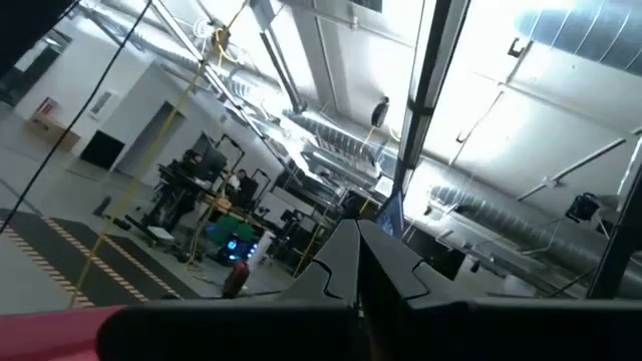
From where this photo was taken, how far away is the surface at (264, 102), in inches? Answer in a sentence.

The camera sees the surface at (264, 102) at a depth of 194 in.

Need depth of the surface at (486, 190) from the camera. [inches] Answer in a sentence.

The depth of the surface at (486, 190) is 178 in.

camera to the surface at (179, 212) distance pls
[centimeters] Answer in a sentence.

The camera sees the surface at (179, 212) at a depth of 408 cm.

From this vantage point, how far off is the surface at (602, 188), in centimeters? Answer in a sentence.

The surface at (602, 188) is at a depth of 336 cm.

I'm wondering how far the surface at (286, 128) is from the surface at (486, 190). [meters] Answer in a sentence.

The Euclidean distance from the surface at (486, 190) to the surface at (286, 128) measures 3.10 m.

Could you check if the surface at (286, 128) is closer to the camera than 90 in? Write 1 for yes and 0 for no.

0

